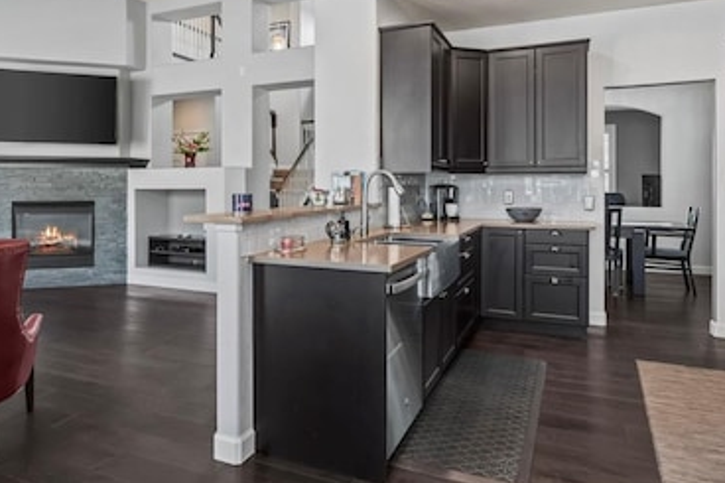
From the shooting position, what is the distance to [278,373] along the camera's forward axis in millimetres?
2547

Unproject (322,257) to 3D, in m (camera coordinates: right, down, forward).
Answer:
(-0.20, 0.07, 2.53)

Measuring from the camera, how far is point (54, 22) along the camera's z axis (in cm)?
595

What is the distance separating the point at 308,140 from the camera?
943 centimetres

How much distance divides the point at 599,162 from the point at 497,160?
2.97 feet

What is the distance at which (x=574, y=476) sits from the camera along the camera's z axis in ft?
8.38

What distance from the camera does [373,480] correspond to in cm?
242

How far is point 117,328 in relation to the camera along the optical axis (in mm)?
4704

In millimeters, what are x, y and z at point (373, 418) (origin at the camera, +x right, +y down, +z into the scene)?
(31, 750, 2399)

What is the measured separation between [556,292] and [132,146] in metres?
5.35

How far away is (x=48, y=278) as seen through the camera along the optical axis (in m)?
6.34

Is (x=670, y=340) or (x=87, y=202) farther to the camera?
(x=87, y=202)

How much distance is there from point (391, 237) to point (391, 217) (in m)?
0.68

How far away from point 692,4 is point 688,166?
411cm

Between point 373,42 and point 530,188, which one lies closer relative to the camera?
point 373,42

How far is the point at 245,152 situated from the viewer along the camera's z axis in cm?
616

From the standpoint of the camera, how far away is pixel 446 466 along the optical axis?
8.48ft

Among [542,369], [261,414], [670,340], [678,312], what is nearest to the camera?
[261,414]

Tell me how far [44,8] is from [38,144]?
5.35 ft

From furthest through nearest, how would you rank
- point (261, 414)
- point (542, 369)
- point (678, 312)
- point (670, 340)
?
point (678, 312) > point (670, 340) > point (542, 369) > point (261, 414)

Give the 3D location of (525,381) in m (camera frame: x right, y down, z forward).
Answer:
(1.02, 0.89, 3.71)

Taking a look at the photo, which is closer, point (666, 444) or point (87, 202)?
point (666, 444)

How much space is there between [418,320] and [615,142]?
7.40 meters
